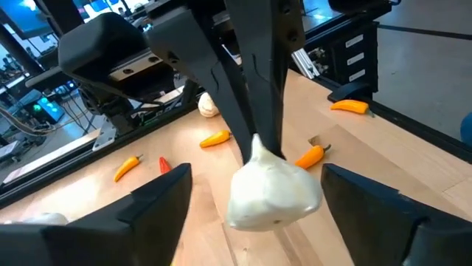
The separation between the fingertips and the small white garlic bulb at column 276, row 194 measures 3 centimetres.
